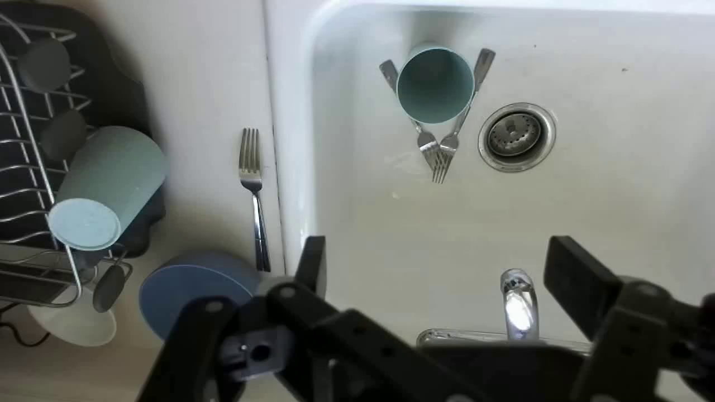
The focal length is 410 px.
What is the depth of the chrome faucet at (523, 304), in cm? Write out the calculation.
Real span ≈ 2.6 cm
Endpoints: (504, 307), (537, 303)
Span in the image = √((537 − 504)² + (307 − 303)²) = 33 px
Distance = focal length × real span / span in the image = 410 × 2.6 / 33 = 32.3 cm
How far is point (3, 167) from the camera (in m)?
0.460
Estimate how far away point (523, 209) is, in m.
0.672
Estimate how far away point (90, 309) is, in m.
0.621
